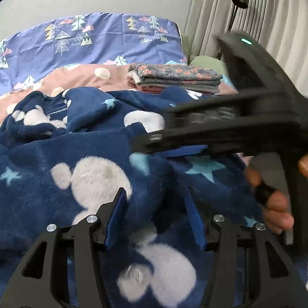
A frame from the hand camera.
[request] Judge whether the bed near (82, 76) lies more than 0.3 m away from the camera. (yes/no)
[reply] yes
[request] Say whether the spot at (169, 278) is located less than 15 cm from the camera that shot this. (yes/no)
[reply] yes
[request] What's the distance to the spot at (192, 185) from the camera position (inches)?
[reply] It's 6 in away.
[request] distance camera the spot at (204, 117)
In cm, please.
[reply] 8 cm or so.
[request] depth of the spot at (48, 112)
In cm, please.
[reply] Around 22 cm.
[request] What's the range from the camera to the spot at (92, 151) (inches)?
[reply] Estimated at 5 in.
